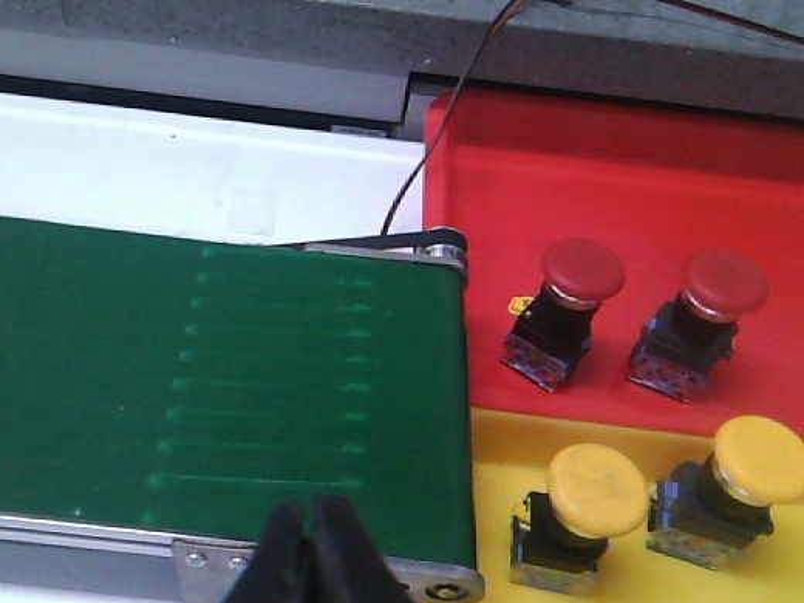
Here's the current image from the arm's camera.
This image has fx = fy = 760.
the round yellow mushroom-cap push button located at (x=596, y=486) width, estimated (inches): 1.4
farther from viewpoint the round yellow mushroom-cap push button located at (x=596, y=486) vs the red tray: red tray
